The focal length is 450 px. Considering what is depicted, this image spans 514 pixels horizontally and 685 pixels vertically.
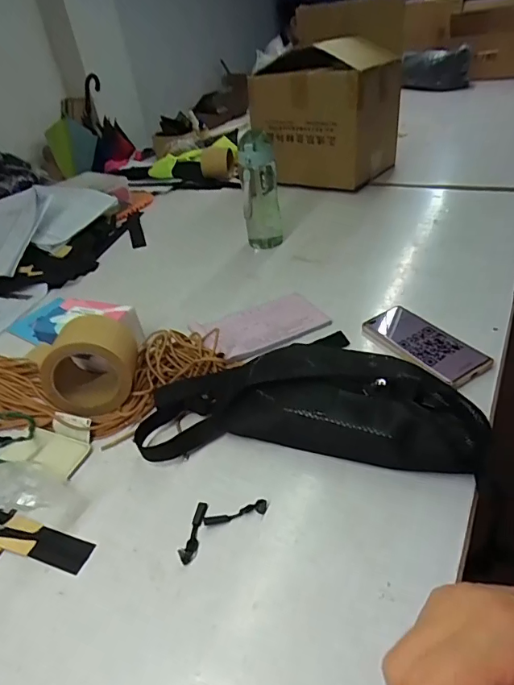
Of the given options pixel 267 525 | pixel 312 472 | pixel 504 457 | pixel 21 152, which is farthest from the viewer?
pixel 21 152

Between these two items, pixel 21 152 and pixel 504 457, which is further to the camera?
pixel 21 152

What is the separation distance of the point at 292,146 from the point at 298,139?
0.074 feet

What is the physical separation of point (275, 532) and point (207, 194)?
1034 mm

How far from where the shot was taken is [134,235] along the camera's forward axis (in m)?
1.016

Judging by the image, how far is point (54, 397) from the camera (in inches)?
21.28

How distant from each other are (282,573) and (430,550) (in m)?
0.132

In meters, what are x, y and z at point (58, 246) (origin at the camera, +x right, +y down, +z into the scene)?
(-0.406, -0.197, 0.921)

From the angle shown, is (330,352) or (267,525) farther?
(330,352)

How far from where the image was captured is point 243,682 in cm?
33.5

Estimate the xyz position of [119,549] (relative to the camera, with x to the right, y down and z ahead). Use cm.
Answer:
(-13.1, 19.7, 43.1)

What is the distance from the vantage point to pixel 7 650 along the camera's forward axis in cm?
37.2

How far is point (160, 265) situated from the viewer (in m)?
0.936

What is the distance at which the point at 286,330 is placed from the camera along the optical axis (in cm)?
67.2

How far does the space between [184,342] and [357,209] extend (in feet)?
2.288

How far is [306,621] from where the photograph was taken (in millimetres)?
363

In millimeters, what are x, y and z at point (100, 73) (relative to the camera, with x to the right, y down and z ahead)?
(-740, -1268, 2130)

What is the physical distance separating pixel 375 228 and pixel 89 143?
5.257 feet

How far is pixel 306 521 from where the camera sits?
433 mm

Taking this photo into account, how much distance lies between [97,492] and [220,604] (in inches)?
7.29

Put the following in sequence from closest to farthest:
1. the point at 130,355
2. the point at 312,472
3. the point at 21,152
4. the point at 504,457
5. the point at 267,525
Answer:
the point at 267,525, the point at 312,472, the point at 130,355, the point at 504,457, the point at 21,152

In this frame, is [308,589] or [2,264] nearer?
[308,589]

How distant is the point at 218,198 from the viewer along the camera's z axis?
1255 millimetres
